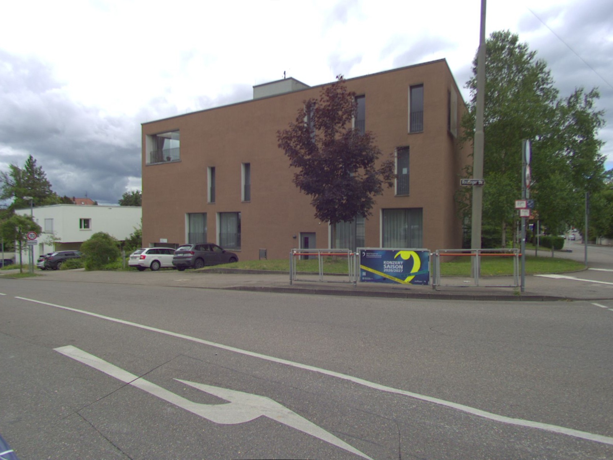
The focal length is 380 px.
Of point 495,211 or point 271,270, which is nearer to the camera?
point 271,270

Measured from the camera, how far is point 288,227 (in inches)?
947

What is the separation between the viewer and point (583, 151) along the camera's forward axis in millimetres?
19593

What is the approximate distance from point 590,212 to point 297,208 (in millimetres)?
14262

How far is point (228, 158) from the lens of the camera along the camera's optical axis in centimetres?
2623

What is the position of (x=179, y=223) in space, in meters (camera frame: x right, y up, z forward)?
(-9.73, 0.48, 28.55)

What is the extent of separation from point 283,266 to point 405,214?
27.1 ft

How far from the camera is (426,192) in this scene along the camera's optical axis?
66.1ft

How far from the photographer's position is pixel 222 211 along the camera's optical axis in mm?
26524

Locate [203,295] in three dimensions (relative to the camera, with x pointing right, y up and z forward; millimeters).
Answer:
(-3115, -1909, 11322)

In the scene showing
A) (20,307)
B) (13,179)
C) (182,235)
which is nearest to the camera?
(20,307)

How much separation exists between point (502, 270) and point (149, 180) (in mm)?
25856

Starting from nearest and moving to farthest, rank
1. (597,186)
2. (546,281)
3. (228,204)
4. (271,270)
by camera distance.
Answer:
(546,281), (271,270), (597,186), (228,204)

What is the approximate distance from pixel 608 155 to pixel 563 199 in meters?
4.45

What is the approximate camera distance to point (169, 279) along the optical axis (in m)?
17.2

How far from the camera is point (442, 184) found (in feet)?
65.0

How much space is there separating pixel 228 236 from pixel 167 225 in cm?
578

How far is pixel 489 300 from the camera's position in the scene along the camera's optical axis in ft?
30.6

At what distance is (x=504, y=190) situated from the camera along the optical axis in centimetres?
1904

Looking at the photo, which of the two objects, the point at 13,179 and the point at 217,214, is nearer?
the point at 217,214

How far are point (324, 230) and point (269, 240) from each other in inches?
156

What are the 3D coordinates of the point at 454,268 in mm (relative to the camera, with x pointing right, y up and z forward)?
(5391, -1379, 14513)
